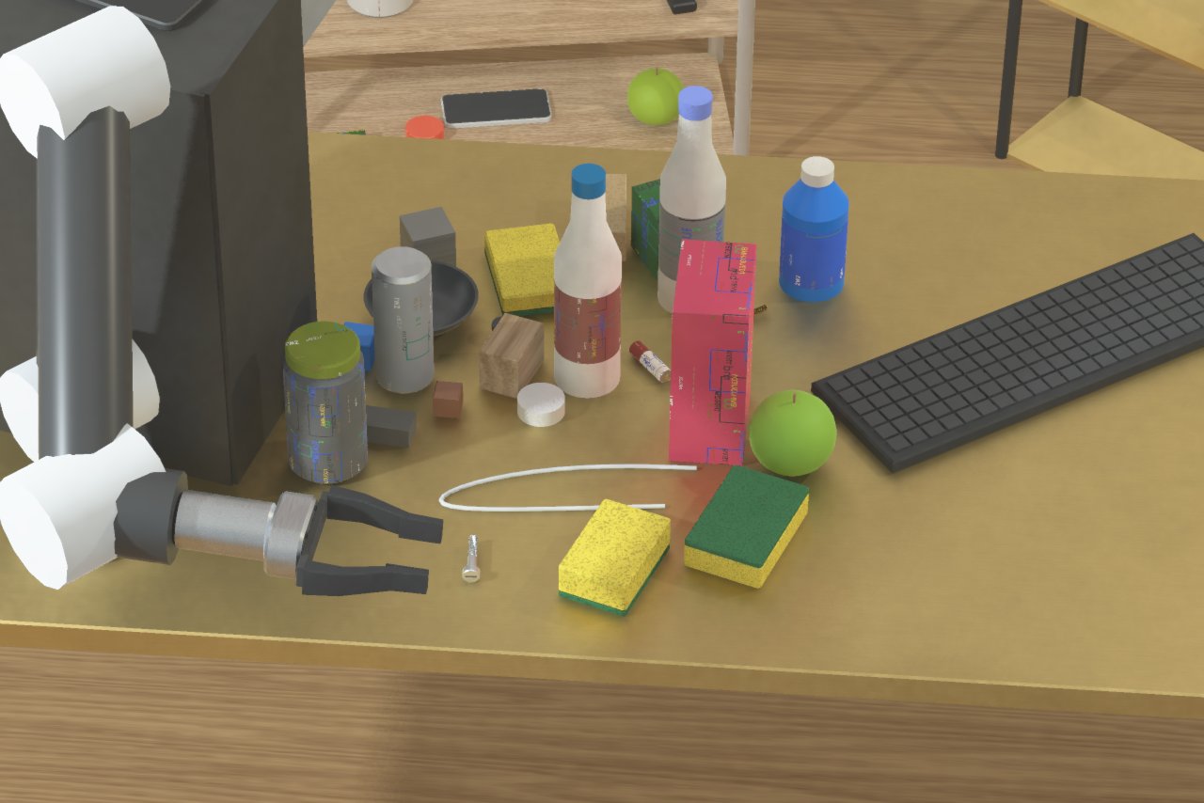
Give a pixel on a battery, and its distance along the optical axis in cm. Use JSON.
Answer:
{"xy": [650, 361], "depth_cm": 350.3}

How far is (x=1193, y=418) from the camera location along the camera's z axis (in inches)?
136.53

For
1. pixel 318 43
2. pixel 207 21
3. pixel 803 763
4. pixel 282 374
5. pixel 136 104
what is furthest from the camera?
pixel 318 43

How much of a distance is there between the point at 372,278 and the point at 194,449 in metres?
0.22

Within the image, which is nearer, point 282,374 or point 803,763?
point 282,374

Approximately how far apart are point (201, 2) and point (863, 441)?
0.71 m

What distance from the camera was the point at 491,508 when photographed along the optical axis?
11.035ft

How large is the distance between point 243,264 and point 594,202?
31.5cm

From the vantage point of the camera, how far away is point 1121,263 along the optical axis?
3.62m

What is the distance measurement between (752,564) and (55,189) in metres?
0.70

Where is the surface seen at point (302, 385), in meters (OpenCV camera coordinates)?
(-0.258, -0.013, 3.316)

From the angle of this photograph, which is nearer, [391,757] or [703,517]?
[703,517]

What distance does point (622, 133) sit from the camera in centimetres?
504.5

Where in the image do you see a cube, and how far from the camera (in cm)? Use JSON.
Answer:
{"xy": [429, 234], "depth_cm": 359.6}

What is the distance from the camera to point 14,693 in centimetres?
426.7

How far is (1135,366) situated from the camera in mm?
3505

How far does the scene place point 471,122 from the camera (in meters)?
5.05

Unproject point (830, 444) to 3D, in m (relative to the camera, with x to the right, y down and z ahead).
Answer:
(0.200, 0.037, 3.375)

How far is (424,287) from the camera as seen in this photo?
11.198ft
